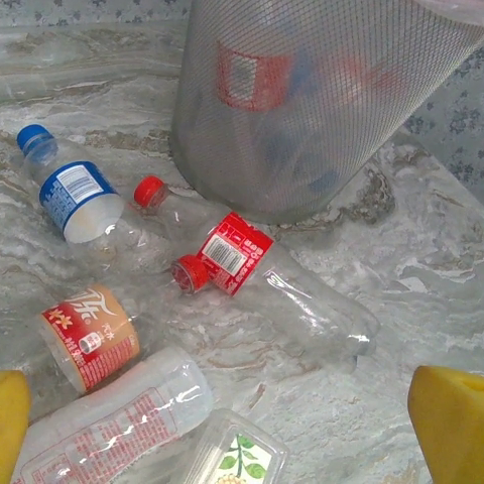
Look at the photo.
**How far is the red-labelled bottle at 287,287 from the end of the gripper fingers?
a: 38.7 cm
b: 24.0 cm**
b

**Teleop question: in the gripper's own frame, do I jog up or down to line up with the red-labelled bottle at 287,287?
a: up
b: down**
b

